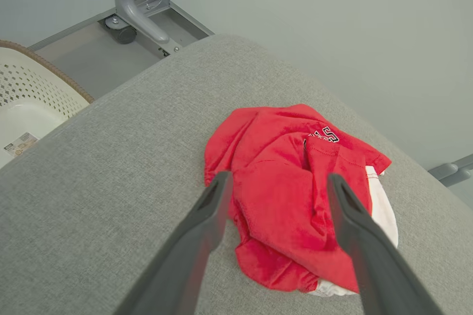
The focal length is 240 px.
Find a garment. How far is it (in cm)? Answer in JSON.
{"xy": [292, 210], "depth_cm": 19.7}
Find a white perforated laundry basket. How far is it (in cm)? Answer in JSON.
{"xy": [5, 112], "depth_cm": 46.5}
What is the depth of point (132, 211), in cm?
19.4
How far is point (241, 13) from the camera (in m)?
0.599
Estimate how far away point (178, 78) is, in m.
0.267
